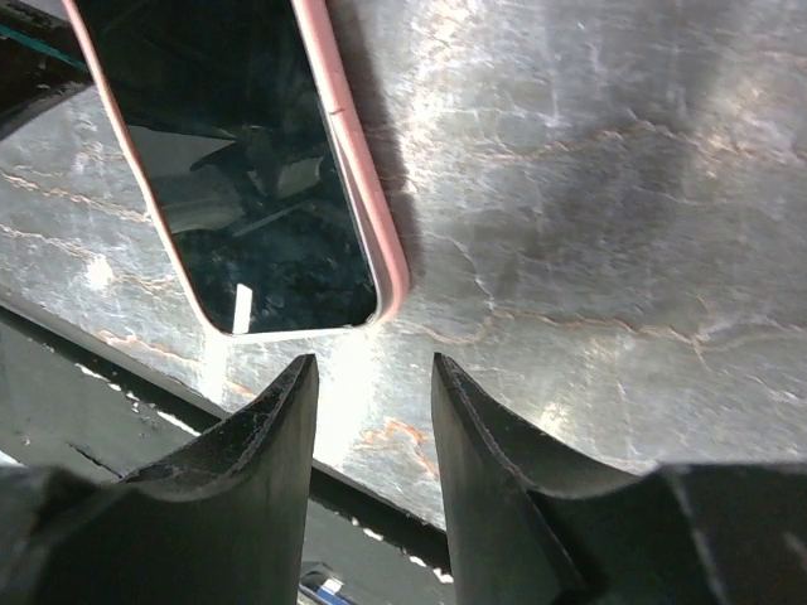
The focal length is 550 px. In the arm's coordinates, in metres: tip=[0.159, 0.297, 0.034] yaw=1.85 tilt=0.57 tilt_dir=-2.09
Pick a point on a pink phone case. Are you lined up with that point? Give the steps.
Pink phone case: pixel (388, 267)
Going straight down, the gripper lands at: (408, 323)
Gap right in the image ≈ -0.002 m
Gap up in the image ≈ 0.023 m
Image right, in the arm's axes = (cos(yaw), sin(yaw)) = (cos(1.85), sin(1.85)) = (-0.276, 0.961)
Image up, in the arm's axes = (-sin(yaw), cos(yaw)) = (-0.961, -0.276)
Move = gap right × image right + gap up × image up = -0.002 × (-0.276, 0.961) + 0.023 × (-0.961, -0.276) = (-0.022, -0.008) m
New position = tip + move = (0.159, 0.297) + (-0.022, -0.008) = (0.137, 0.289) m
Distance to move = √((-0.022)² + (-0.008)²) = 0.023 m
Lined up (within 0.02 m)? 0.023 ≥ 0.02, so no
